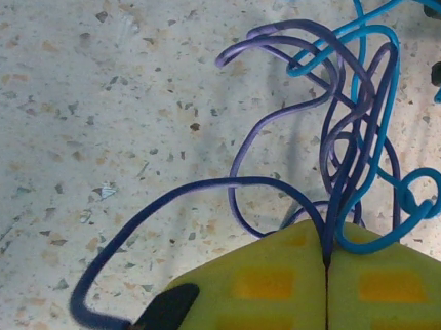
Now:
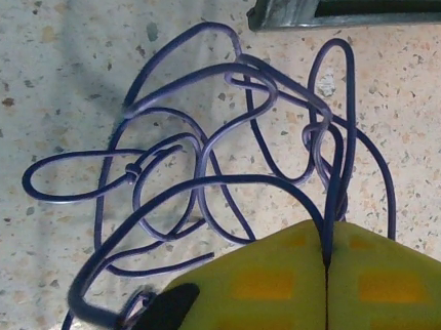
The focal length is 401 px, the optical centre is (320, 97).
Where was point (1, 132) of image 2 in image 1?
[184, 154]
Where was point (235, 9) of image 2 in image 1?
[403, 64]
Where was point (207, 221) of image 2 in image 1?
hidden
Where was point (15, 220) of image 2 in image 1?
[178, 243]
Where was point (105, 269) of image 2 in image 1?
hidden
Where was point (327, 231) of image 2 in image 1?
on the gripper
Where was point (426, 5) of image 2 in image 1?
out of view
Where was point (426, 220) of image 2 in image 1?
out of view
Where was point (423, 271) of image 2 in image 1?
on the gripper
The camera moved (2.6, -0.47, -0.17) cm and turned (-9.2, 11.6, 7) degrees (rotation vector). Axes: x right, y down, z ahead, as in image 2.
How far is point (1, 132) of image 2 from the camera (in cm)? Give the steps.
Match in image 1: (184, 154)
Lens distortion: too large to triangulate
Depth by eye ≈ 10.5 cm
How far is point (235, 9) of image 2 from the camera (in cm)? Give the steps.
Match in image 1: (403, 64)
Lens distortion: small
Without the rotation = (403, 64) rotated by (9.2, -11.6, -7) degrees = (313, -6)
Disparity in x = 313 - 235 = 78 px
Pixels from centre = 313 - 320 = -7 px
Depth = (focal length * move right - pixels from centre * move ahead) / disparity = (401 * 2.6 - (-7) * (-0.17)) / 78 = (1042.6 - 1.19) / 78 = 1041.41 / 78 = 13.4 cm
